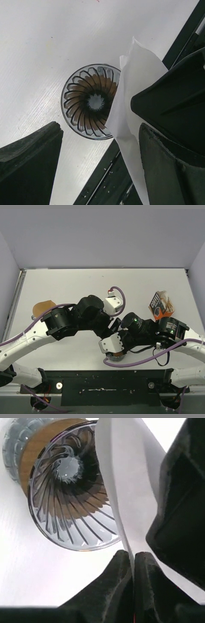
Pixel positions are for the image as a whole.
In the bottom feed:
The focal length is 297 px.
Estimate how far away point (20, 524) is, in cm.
38.8
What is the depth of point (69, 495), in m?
0.294
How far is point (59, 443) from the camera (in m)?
0.224
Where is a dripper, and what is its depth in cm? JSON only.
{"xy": [68, 484], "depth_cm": 29.8}
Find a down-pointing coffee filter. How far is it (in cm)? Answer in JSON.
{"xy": [125, 457], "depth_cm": 12.1}
